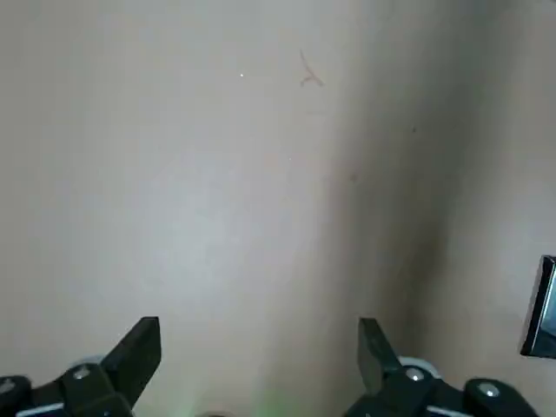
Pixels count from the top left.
measured depth of the spot at pixel column 433, row 296 ... 26 inches
distance camera to the spot at pixel column 245, row 289 ... 26 inches
true distance the spot at pixel column 12, row 135 to the spot at pixel column 442, row 129 ... 31 inches
the spot at pixel column 442, row 129 camera distance ... 24 inches
